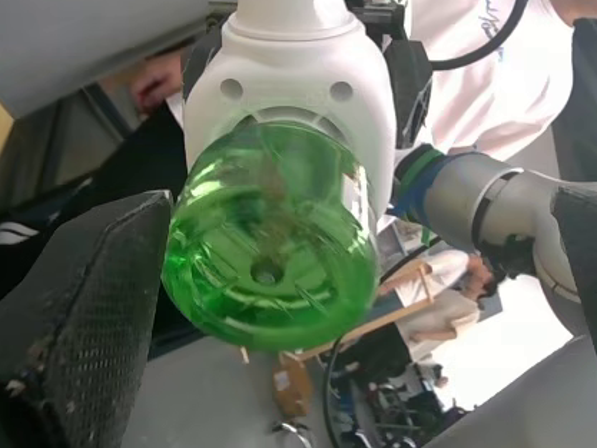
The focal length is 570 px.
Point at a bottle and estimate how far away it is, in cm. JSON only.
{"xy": [274, 246], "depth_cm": 10.1}
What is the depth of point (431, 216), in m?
0.386
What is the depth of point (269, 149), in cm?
10.9
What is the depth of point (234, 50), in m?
0.128
